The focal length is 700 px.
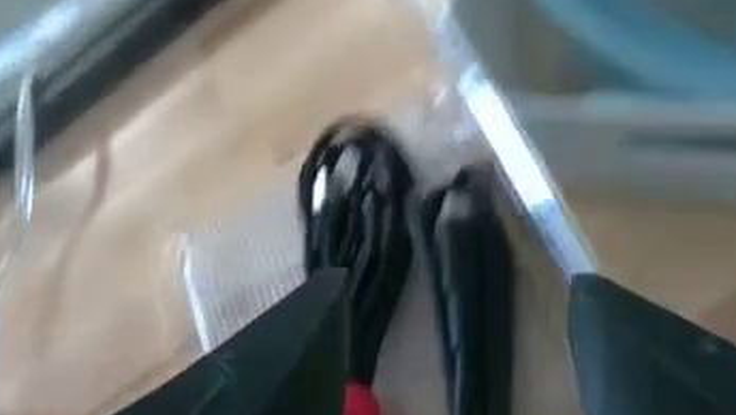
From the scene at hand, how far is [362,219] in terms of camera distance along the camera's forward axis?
234mm

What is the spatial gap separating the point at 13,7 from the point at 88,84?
183.3 centimetres

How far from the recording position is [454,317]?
0.206 meters

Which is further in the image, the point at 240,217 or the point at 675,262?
the point at 240,217

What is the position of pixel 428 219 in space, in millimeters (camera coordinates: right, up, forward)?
(20, -4, 223)

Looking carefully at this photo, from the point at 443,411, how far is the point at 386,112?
111 millimetres

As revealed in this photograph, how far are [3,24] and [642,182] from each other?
2056 millimetres

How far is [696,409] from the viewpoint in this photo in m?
0.068

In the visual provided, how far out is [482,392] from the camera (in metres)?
0.201

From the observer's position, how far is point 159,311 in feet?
0.913

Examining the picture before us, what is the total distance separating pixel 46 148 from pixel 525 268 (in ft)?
0.774

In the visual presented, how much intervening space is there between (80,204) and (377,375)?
0.540ft

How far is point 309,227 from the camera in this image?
0.240 metres

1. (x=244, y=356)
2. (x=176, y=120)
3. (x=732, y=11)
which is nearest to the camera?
(x=244, y=356)

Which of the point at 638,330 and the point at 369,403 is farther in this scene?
the point at 369,403

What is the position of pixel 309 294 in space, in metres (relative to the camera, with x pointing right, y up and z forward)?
(-0.008, -0.012, 0.097)

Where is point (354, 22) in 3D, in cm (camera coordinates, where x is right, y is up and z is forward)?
(-0.5, 7.6, 28.2)

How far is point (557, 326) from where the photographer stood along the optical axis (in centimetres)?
21.3

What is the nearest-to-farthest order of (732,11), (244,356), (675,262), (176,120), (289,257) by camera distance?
(244,356) → (732,11) → (675,262) → (289,257) → (176,120)

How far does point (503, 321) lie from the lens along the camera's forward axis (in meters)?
0.208

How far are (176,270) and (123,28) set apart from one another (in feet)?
0.392

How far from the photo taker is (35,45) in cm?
33.1
